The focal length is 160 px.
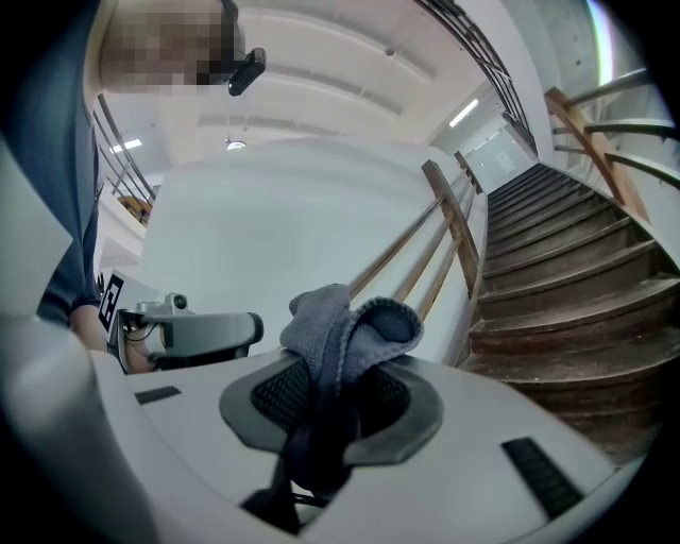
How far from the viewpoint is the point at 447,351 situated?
88.8cm

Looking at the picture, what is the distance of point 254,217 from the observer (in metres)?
0.649

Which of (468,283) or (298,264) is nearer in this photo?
(298,264)

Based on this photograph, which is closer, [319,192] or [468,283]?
[319,192]

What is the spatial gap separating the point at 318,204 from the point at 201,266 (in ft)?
1.996

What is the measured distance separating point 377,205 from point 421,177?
850mm

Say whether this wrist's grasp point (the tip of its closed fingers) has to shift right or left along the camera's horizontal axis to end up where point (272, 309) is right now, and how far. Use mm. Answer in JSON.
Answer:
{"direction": "left", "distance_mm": 251}

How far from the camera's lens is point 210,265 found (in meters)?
0.525

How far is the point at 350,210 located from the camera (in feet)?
2.864

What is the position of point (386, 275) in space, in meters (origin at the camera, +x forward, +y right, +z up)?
(0.805, 0.238, -0.032)

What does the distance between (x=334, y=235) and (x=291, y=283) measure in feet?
1.045

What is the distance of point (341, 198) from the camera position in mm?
876

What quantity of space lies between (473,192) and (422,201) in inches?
64.78

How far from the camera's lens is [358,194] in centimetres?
93.9

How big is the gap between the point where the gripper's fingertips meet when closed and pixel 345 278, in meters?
0.639

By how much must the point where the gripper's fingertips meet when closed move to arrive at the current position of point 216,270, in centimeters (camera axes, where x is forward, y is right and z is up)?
(42.3, -46.8, 4.9)

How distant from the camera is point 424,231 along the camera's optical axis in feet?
3.560

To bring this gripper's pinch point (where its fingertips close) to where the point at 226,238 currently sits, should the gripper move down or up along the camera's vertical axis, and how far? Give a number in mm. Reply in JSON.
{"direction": "up", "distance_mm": 180}

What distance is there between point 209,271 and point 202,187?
434mm

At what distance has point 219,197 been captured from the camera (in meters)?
0.603

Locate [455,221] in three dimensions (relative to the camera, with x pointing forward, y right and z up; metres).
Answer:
(1.220, 1.028, 0.427)

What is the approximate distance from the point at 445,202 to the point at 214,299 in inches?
71.34

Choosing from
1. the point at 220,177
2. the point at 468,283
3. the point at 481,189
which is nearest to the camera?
the point at 220,177

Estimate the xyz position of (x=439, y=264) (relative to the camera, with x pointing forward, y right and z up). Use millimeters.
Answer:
(1028, 702, 38)

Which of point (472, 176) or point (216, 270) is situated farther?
point (472, 176)

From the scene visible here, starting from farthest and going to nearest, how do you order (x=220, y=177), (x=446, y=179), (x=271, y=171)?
(x=446, y=179), (x=271, y=171), (x=220, y=177)

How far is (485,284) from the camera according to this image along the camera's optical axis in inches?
37.93
